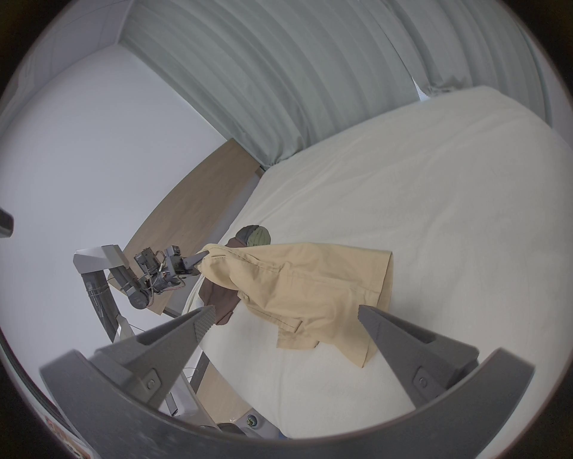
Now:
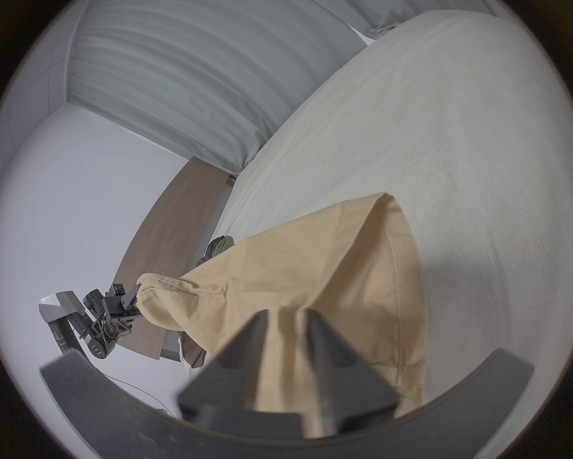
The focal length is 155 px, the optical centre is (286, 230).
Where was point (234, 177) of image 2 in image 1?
[263, 168]
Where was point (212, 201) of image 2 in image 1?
[240, 185]
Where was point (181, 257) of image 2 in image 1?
[203, 228]
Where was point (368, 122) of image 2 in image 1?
[396, 197]
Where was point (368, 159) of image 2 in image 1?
[387, 225]
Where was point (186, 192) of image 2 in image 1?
[219, 171]
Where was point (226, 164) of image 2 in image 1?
[260, 155]
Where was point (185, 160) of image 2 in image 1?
[224, 139]
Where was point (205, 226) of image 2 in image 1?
[229, 206]
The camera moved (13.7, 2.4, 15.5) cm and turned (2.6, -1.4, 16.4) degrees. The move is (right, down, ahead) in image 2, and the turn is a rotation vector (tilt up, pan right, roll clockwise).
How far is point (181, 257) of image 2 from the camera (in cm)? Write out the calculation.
In image 1: (203, 228)
Lens distortion: too large to triangulate
Depth ≈ 86.5 cm
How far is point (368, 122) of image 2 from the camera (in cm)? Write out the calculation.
In image 1: (396, 197)
Lens distortion: too large to triangulate
Depth ≈ 20.5 cm
